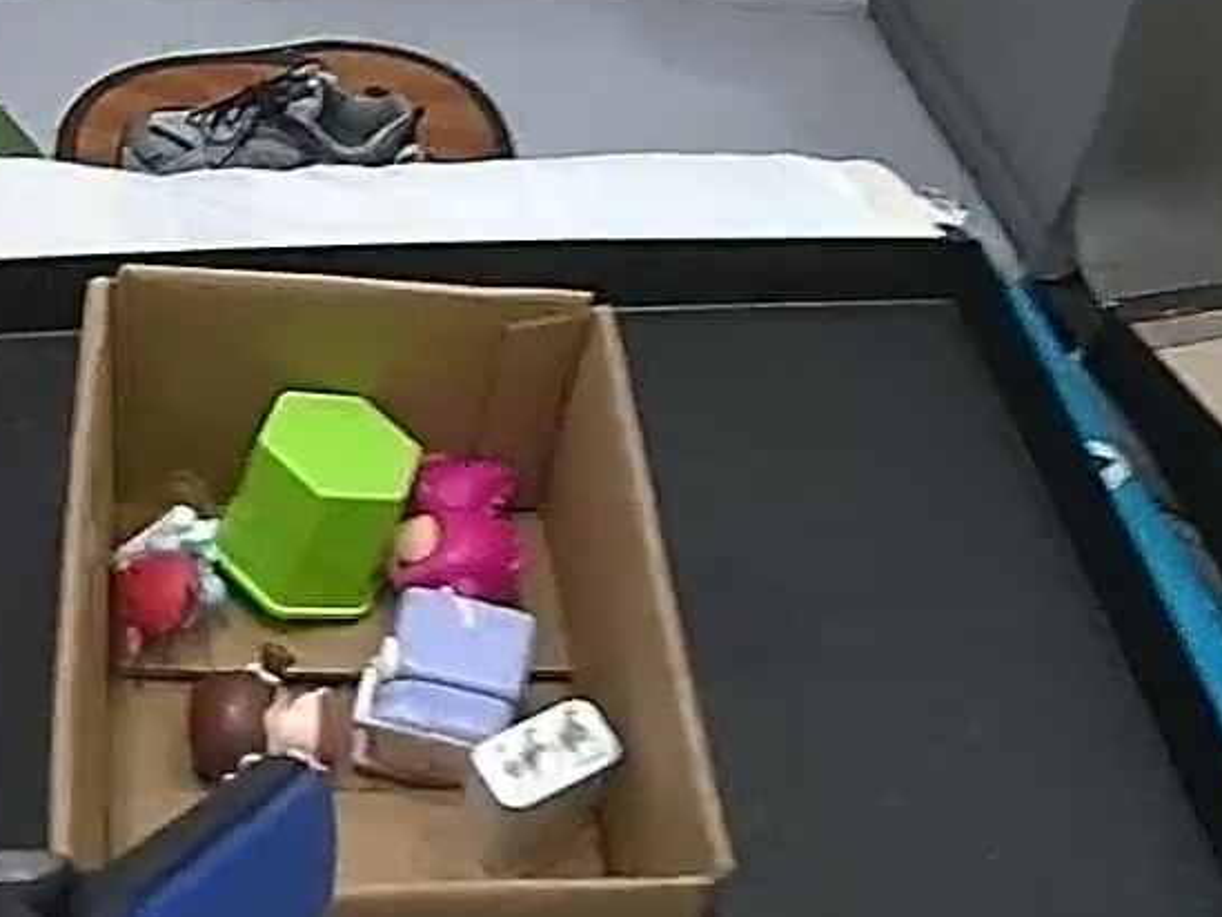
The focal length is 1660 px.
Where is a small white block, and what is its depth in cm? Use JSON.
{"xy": [550, 751], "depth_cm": 43.2}
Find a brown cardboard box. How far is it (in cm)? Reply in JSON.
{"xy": [680, 684], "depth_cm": 41.2}
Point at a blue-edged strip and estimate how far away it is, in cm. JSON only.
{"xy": [1180, 595], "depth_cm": 62.5}
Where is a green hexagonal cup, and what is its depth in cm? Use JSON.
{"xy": [317, 506], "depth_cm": 46.5}
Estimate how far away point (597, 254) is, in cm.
63.0
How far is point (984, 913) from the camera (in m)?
0.504
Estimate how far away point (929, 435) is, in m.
0.646
